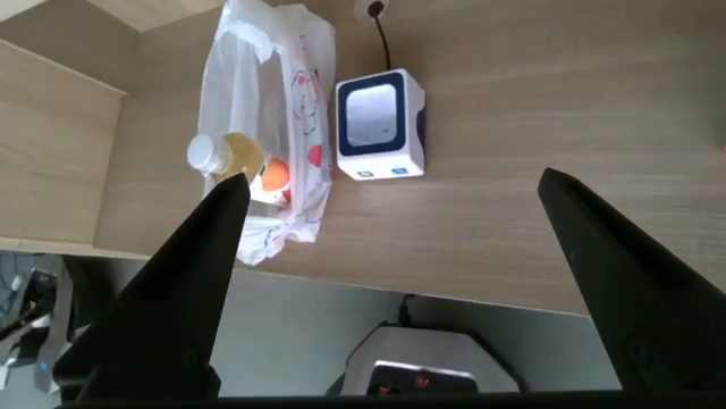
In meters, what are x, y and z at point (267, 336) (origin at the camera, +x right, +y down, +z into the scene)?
(-0.349, 0.488, 1.354)

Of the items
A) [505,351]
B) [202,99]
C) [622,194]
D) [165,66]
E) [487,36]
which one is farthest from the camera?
[505,351]

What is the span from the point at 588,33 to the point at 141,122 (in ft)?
2.500

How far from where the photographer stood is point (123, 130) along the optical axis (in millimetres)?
757

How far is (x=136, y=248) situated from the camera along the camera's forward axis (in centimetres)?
65.3

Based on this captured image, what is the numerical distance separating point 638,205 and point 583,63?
0.159 m

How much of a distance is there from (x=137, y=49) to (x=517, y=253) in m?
0.857

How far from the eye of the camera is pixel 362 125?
1.395 ft

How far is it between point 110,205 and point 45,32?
0.321 meters

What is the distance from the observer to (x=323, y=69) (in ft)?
1.719

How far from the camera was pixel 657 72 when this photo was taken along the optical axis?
0.361 meters

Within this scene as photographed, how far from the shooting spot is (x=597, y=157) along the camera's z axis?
14.53 inches

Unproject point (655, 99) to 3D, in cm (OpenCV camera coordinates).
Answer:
(28.3, -10.1, 35.7)

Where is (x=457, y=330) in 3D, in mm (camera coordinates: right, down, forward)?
(264, 352, 1029)

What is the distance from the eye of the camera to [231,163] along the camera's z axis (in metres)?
0.398

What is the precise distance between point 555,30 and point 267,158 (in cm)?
35.6

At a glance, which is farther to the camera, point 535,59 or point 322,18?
point 322,18

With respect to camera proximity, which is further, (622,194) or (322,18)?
(322,18)

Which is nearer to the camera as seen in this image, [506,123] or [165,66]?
[506,123]

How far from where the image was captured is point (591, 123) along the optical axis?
0.377 metres

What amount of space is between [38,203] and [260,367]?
91.9 centimetres

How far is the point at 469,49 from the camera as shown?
45.3cm

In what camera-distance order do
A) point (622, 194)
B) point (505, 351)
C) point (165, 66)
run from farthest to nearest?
point (505, 351) > point (165, 66) > point (622, 194)
